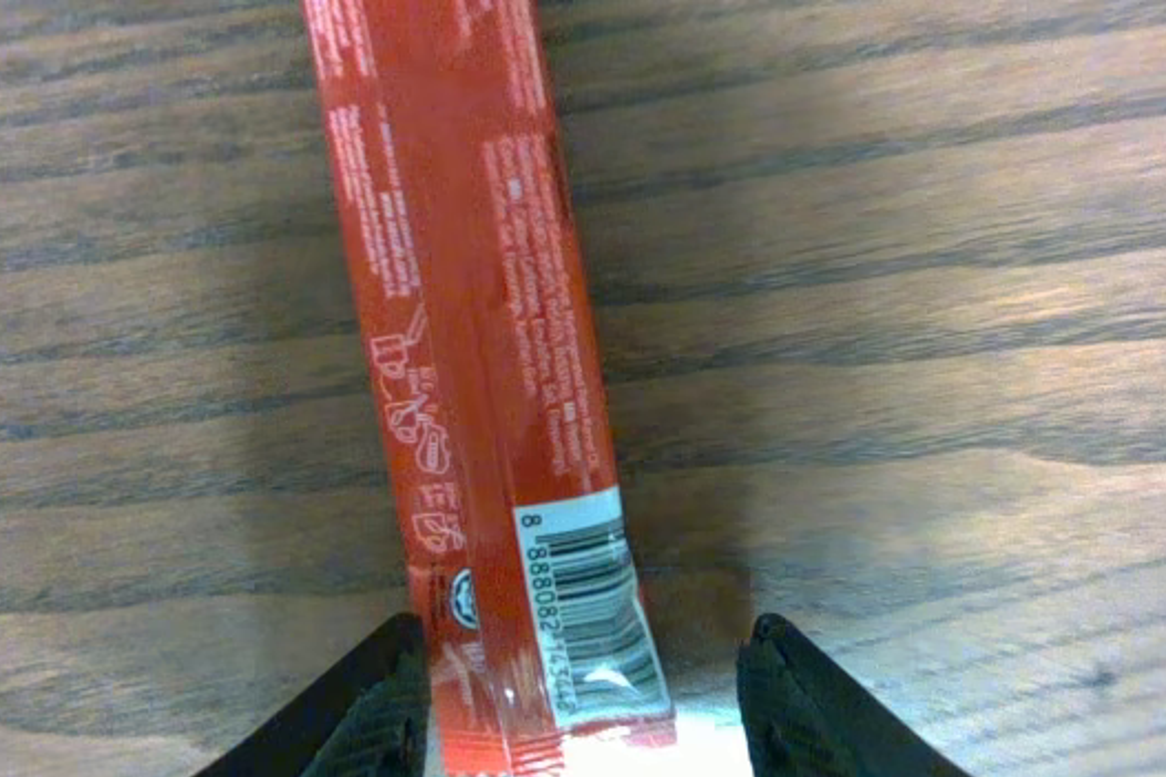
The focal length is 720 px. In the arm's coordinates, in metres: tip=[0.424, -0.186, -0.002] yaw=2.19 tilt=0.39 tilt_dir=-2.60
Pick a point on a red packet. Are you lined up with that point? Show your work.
Red packet: at (432, 74)
Where the gripper would land: (573, 653)
Offset right in the picture: about -0.017 m
Offset up in the picture: about 0.071 m
Picture right, in the arm's axes = (cos(yaw), sin(yaw)) = (cos(2.19), sin(2.19)) = (-0.580, 0.814)
Picture up, in the arm's axes = (-sin(yaw), cos(yaw)) = (-0.814, -0.580)
Move = offset right * picture right + offset up * picture up = -0.017 * (-0.580, 0.814) + 0.071 * (-0.814, -0.580) = (-0.048, -0.055) m
Goal = tip + move = (0.424, -0.186) + (-0.048, -0.055) = (0.376, -0.241) m
Distance to move = sqrt((-0.048)^2 + (-0.055)^2) = 0.073 m
Lined up (within 0.02 m)? 0.073 >= 0.02, so no
